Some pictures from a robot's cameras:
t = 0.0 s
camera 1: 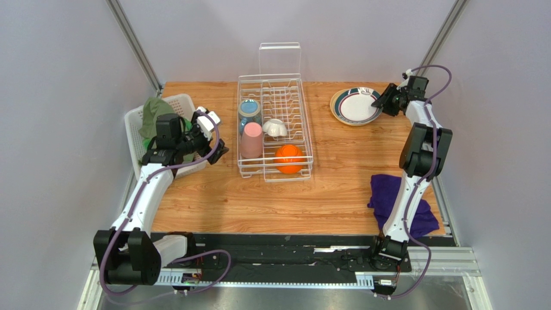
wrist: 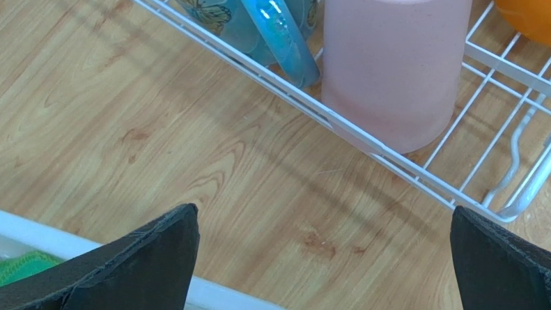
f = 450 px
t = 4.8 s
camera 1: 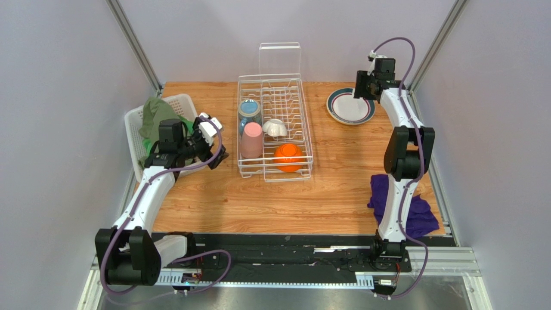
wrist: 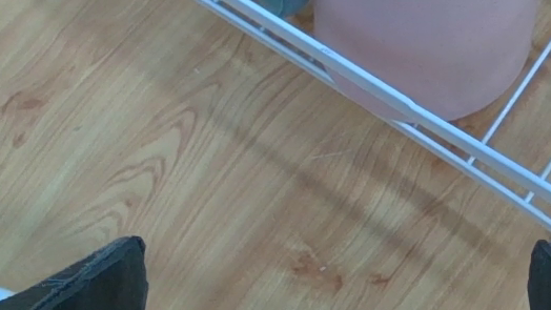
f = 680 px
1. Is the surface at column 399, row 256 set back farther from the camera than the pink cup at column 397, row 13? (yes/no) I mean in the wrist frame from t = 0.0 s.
Yes.
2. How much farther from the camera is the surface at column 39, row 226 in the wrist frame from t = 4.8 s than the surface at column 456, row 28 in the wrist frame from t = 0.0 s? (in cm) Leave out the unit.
16.8
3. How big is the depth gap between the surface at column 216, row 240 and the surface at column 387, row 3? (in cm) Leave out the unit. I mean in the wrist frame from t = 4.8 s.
12.9
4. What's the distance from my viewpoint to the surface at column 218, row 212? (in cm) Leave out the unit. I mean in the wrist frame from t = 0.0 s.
36.2
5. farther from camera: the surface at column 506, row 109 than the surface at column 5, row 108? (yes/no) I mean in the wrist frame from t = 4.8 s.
No.
